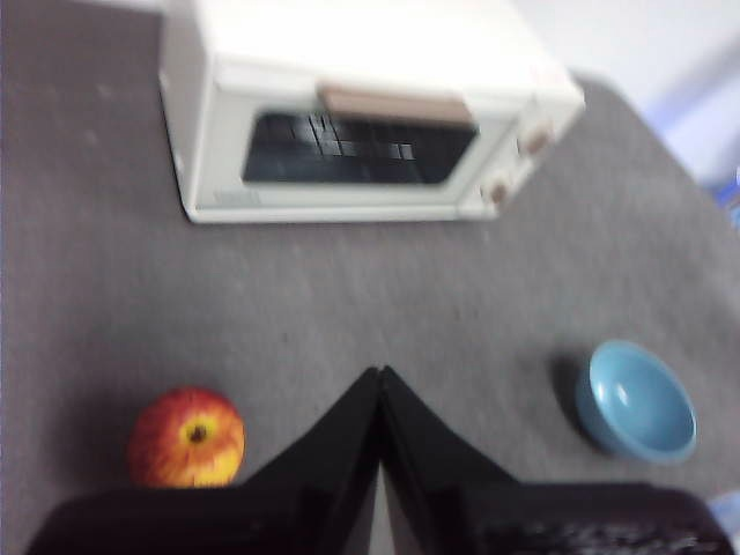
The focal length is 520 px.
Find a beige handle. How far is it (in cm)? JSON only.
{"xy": [342, 101], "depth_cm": 39.2}
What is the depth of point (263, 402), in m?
0.43
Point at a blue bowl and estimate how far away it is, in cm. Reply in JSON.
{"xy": [636, 409], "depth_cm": 55.5}
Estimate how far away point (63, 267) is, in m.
0.43
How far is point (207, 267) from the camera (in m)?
0.48
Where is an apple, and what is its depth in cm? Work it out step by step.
Position in the image: (186, 444)
Endpoints: (131, 437), (244, 437)
Apparent span = 244 - 131 = 113 px
Real span ≈ 7.0 cm
Depth = focal length · real span / apparent span = 520 · 7.0 / 113 = 32.2 cm
